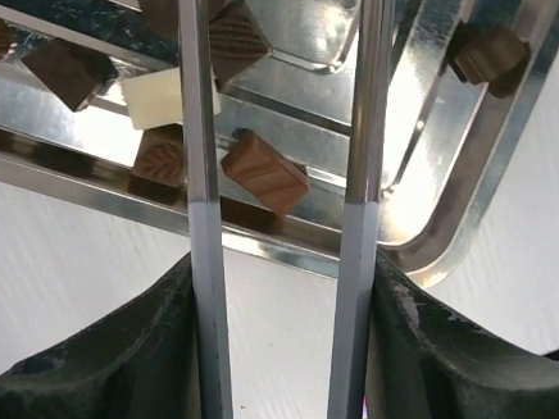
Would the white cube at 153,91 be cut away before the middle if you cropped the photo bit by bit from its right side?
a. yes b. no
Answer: b
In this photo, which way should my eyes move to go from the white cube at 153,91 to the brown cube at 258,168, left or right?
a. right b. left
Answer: a
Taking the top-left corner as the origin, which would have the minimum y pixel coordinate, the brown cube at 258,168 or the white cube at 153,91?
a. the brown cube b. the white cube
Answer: b
